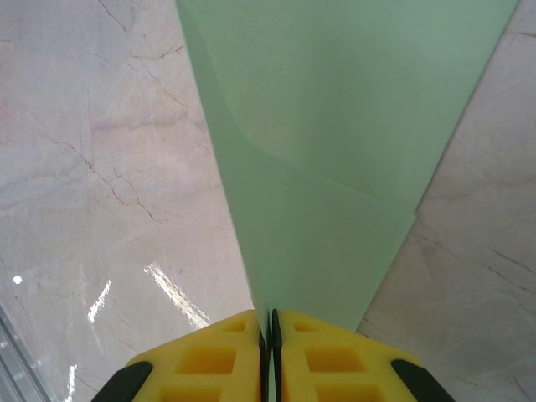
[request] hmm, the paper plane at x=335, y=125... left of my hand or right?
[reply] From what I can see, right.
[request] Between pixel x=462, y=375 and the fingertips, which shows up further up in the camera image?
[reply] The fingertips are further up in the camera image.
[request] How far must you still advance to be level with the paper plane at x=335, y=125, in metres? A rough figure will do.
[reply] Estimated 0.03 metres.
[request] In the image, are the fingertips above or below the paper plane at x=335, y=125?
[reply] In the image, the fingertips are below the paper plane at x=335, y=125.
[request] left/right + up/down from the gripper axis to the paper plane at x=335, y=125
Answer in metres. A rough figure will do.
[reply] It's 0.02 metres to the right and 0.05 metres up.
